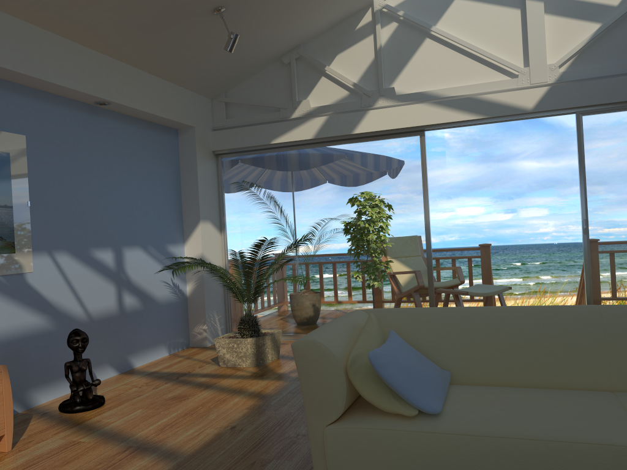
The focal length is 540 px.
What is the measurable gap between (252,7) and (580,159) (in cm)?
301

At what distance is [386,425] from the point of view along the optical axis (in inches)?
79.3

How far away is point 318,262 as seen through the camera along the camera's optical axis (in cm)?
545

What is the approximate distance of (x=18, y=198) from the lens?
143 inches

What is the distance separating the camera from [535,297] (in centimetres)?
1086

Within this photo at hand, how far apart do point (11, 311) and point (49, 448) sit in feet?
3.56

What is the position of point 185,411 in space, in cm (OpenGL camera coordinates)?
(-80, -110, -339)

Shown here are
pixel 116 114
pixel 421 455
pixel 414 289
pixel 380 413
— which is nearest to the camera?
pixel 421 455

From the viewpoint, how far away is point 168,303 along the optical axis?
17.0 feet

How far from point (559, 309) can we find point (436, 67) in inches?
123

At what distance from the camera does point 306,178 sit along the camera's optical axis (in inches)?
216

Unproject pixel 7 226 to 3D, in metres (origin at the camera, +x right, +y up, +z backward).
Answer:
(-2.00, 0.06, -3.55)

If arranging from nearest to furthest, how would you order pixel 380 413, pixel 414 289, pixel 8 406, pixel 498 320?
pixel 380 413
pixel 498 320
pixel 8 406
pixel 414 289

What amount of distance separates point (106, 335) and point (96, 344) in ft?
0.42

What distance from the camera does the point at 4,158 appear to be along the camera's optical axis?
11.7ft

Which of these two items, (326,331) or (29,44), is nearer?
(326,331)

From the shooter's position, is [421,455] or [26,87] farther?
[26,87]

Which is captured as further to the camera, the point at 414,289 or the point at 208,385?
the point at 414,289

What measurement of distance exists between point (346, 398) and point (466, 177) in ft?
32.0

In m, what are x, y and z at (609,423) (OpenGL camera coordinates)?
(1.02, -0.65, -1.87)

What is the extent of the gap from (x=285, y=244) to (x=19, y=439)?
9.99 feet

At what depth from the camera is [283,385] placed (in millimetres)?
3865

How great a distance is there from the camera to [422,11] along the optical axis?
16.5 ft
